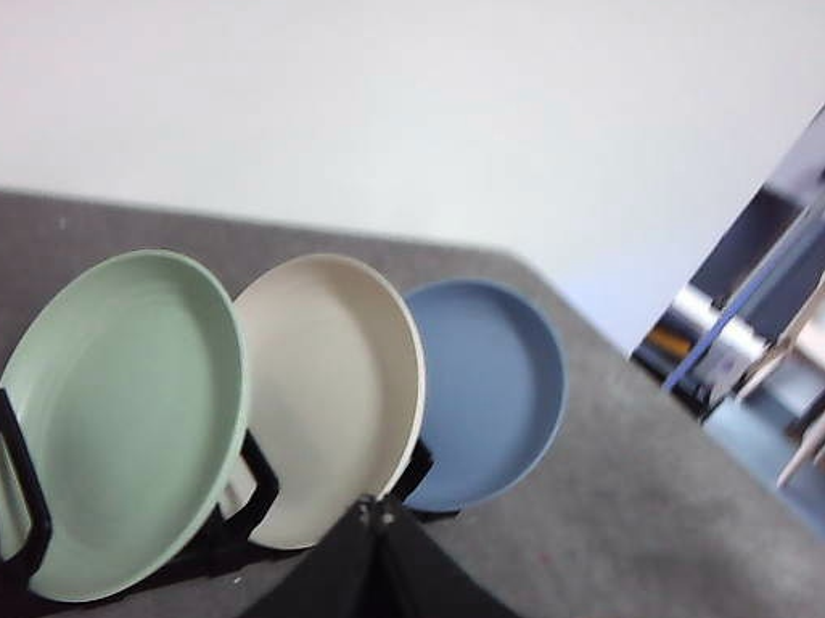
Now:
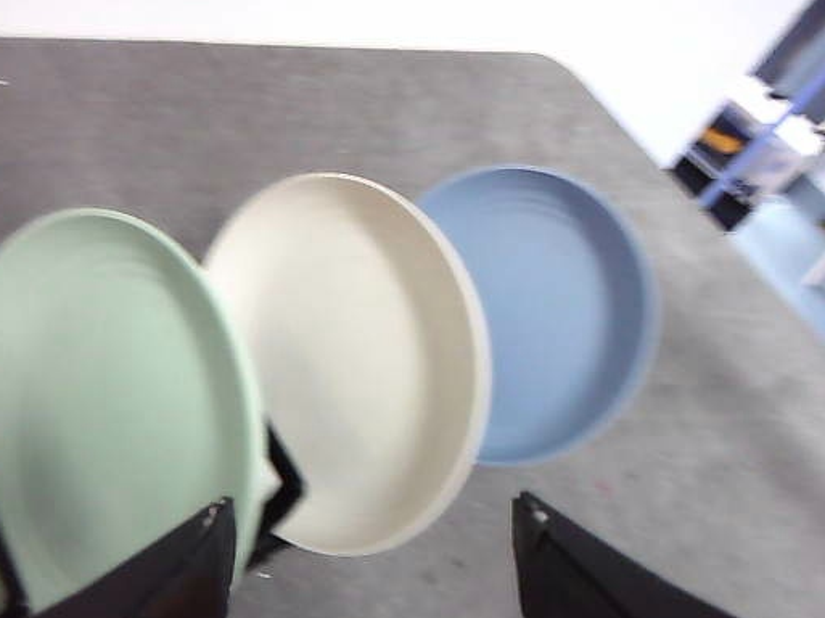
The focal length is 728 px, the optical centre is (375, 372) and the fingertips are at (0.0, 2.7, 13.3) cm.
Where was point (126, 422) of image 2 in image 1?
[144, 412]
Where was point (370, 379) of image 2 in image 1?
[336, 409]
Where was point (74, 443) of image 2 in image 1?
[100, 431]
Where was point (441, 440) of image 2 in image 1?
[387, 457]
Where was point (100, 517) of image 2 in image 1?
[114, 484]
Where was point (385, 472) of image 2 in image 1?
[343, 478]
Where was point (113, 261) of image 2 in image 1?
[153, 294]
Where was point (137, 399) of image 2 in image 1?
[155, 394]
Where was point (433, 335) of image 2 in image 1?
[386, 375]
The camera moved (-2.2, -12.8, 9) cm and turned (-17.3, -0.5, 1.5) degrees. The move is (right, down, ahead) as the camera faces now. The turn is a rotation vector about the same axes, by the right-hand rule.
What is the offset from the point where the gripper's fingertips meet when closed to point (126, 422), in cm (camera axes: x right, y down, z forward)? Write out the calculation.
Same point in image 1: (144, 412)
Lens distortion: small
Without the rotation = (144, 412) rotated by (17.3, 0.5, -1.5) degrees = (143, 195)
Disparity in y = 195 − 422 = -227 px
Pixels from centre = 195 − 372 = -177 px
Depth = (focal length × move down − pixels from centre × move ahead) / disparity = (728 × (-12.8) − (-177) × 9) / (-227) = (-9318.4 − (-1593)) / (-227) = -7725.4 / (-227) = 34.0 cm
Right of the camera = (x − centre x) × depth / focal length = (126 − 375) × 34.0 / 728 = -11.6 cm
Down from the camera = (y − centre y) × depth / focal length = (422 − 372) × 34.0 / 728 = 2.3 cm
From the fingertips = (right, down, depth) − fingertips = (-11.6, 2.3, 34.0) − (0.0, 2.7, 13.3) = (-11.6, -0.4, 20.7) cm
If I closed now, would that point be between the fingertips? no
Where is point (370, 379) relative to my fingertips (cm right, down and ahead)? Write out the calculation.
Same point in image 1: (336, 409)
Lens distortion: small
Without the rotation = (336, 409) rotated by (17.3, 0.5, -1.5) degrees = (339, 186)
Disparity in y = 186 − 379 = -193 px
Pixels from centre = 186 − 372 = -186 px
Depth = (focal length × move down − pixels from centre × move ahead) / disparity = (728 × (-12.8) − (-186) × 9) / (-193) = (-9318.4 − (-1674)) / (-193) = -7644.4 / (-193) = 39.6 cm
Right of the camera = (x − centre x) × depth / focal length = (370 − 375) × 39.6 / 728 = -0.3 cm
Down from the camera = (y − centre y) × depth / focal length = (379 − 372) × 39.6 / 728 = 0.4 cm
From the fingertips = (right, down, depth) − fingertips = (-0.3, 0.4, 39.6) − (0.0, 2.7, 13.3) = (-0.3, -2.3, 26.3) cm
If I closed now, would that point be between the fingertips? no
